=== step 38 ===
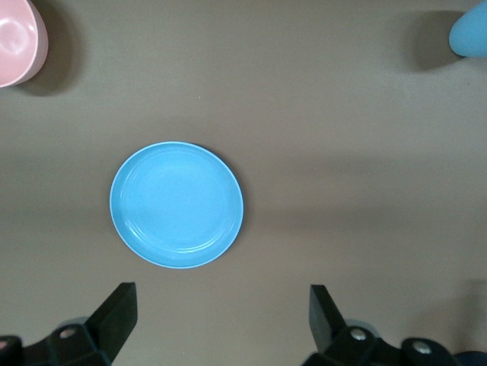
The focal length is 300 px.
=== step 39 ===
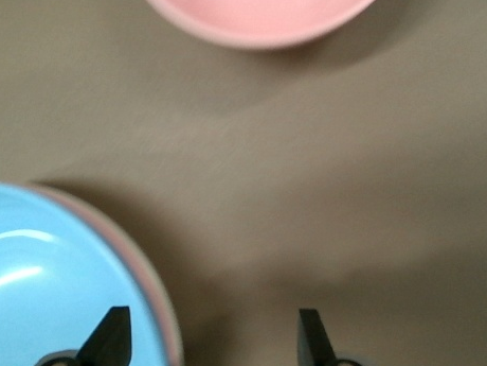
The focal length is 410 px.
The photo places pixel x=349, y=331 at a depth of 227mm.
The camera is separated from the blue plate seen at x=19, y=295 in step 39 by 241mm.
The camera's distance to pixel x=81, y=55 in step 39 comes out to 244mm.
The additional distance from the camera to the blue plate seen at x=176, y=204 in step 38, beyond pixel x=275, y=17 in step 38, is 62mm.
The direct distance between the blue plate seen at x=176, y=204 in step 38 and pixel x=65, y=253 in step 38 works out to 207mm.
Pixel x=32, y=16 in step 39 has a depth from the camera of 249mm.
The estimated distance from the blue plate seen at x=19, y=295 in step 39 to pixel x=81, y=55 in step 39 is 147mm.
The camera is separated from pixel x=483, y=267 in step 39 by 214mm.
